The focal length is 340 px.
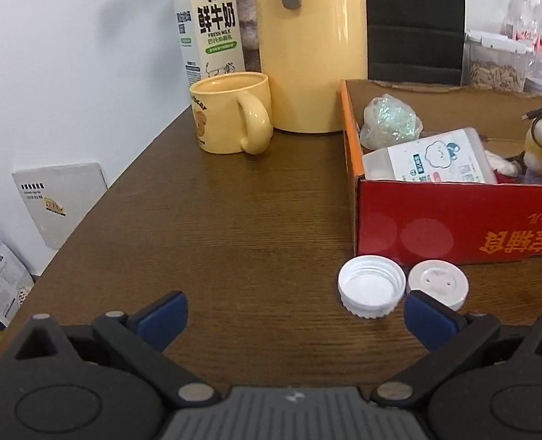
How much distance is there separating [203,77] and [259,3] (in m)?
0.144

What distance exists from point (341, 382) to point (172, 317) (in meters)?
0.097

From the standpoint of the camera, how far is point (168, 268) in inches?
9.71

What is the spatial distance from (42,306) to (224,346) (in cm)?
16.1

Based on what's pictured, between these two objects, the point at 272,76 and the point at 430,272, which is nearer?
the point at 430,272

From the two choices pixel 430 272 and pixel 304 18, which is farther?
pixel 304 18

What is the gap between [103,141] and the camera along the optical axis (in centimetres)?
77.5

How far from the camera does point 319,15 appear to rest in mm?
322

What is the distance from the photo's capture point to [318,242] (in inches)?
9.92

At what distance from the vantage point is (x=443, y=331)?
99 millimetres

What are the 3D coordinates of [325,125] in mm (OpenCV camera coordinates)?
(66, -114, 395)

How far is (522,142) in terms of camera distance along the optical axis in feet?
1.153

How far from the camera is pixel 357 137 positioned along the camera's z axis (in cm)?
22.5

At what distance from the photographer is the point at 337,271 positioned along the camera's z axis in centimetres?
22.5

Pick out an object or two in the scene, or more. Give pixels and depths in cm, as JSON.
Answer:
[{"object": "wipes pack", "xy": [431, 156], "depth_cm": 19.8}, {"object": "shiny ball", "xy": [390, 120], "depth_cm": 31.7}, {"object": "wooden table", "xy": [217, 234], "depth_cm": 27.3}]

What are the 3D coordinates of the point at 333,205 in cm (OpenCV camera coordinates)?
(5.3, -1.3, 28.6)

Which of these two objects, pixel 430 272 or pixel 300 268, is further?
pixel 300 268

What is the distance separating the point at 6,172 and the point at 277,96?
105.5 centimetres
